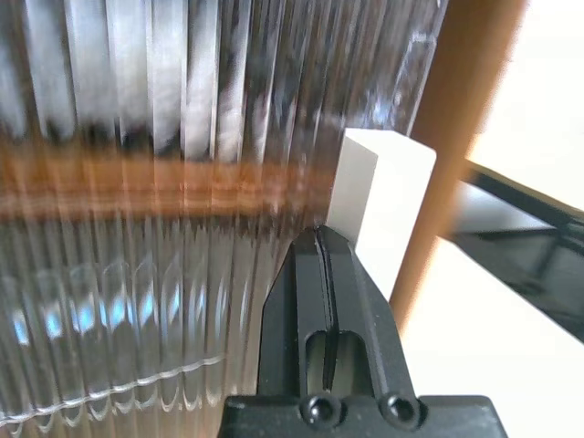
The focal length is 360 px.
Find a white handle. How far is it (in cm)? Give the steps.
Position in the image: (379, 205)
Edges: (331, 195), (414, 223)
Span in the image = sqrt((414 - 331)**2 + (223 - 195)**2) = 88 px
True span ~ 2.3 cm
Depth = focal length * true span / span in the image = 360 * 2.3 / 88 = 9.4 cm
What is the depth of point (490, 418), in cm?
6.9
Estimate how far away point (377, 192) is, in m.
0.094
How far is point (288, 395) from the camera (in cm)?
7.0
